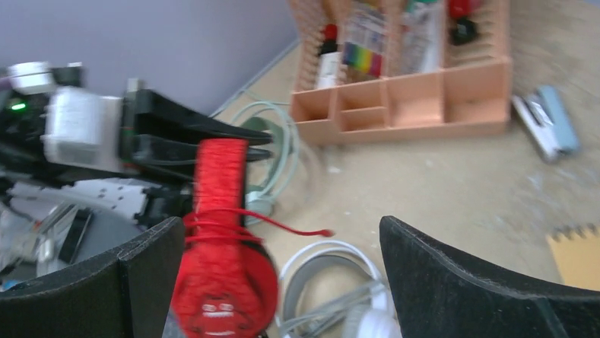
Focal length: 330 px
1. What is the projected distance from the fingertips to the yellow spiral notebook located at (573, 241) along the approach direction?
Roughly 114 mm ahead of the tips.
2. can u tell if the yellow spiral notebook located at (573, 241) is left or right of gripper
Right, no doubt.
